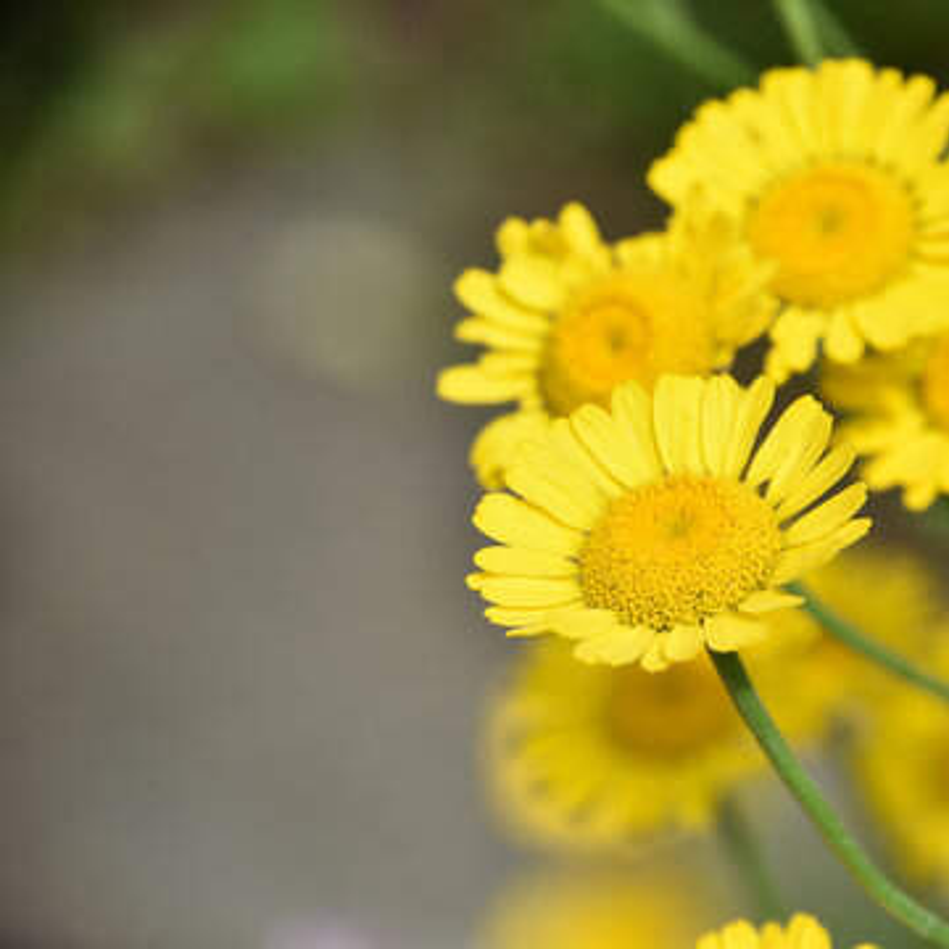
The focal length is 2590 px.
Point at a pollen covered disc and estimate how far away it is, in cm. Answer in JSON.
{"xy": [678, 552], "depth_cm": 21.4}
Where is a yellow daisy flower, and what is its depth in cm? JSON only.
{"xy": [665, 523], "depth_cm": 22.1}
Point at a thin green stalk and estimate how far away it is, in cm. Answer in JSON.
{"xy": [942, 686], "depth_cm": 23.2}
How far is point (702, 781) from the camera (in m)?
0.297
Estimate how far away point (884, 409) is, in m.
0.252
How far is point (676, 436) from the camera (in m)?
0.221
